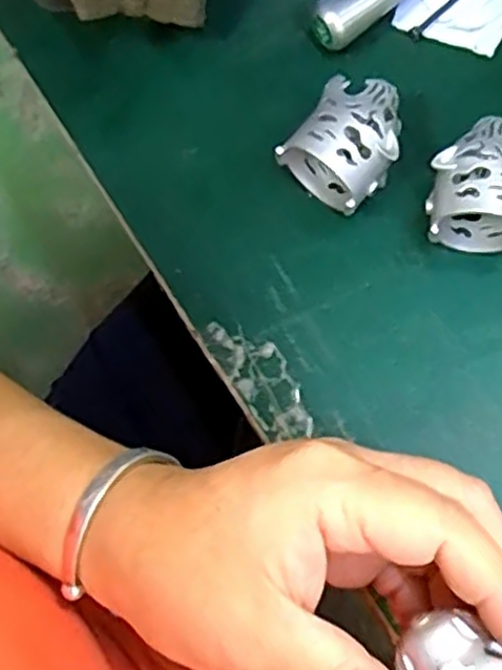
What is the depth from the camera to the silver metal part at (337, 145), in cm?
31.1
